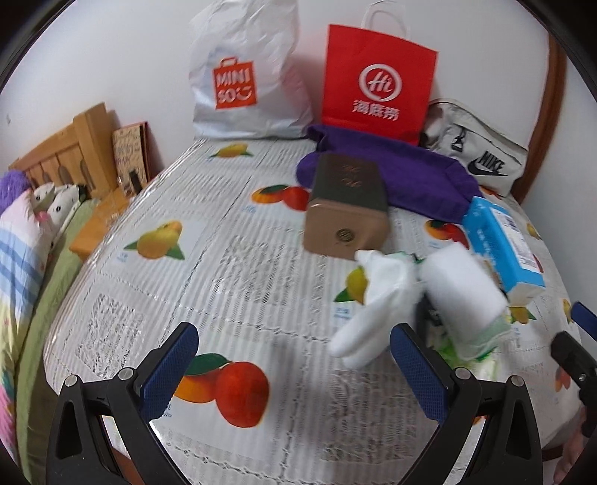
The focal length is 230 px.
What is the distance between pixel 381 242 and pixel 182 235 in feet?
0.716

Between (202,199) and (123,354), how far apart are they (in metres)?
0.220

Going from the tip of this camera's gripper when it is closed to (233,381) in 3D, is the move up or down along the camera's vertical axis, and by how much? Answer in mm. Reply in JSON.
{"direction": "down", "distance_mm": 59}

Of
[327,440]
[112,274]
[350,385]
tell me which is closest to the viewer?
[327,440]

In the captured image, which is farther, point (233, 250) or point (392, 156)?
point (392, 156)

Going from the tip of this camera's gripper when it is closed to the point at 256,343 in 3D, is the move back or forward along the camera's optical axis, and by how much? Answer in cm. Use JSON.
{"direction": "forward", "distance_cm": 4.4}

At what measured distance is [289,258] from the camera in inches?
9.20

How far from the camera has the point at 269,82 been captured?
30.8 cm

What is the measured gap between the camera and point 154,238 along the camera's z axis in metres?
0.240

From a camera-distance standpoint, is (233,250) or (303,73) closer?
(233,250)

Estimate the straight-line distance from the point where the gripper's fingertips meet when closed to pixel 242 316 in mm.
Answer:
75

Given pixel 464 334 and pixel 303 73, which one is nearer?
pixel 464 334

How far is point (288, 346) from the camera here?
0.575ft

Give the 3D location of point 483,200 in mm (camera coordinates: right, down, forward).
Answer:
(284, -87, 250)

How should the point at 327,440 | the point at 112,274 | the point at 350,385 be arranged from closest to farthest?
the point at 327,440 < the point at 350,385 < the point at 112,274

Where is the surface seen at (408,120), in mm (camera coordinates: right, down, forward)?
(241, -295, 380)

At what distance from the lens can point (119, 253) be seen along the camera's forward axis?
0.219 metres

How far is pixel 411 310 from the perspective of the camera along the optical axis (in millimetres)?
151

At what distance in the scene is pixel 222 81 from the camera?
0.310 meters

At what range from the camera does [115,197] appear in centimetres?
57.0

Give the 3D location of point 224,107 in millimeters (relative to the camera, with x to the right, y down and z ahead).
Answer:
(-134, -287, 350)

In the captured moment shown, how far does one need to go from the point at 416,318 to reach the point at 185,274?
0.691 ft

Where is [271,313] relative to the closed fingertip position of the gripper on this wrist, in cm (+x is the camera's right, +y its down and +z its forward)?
(-2.0, 1.2, 6.2)

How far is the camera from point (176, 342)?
0.276 feet

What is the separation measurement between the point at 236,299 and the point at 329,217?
0.365 feet

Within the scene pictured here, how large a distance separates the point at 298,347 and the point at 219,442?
0.101 m

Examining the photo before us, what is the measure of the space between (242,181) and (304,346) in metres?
0.251
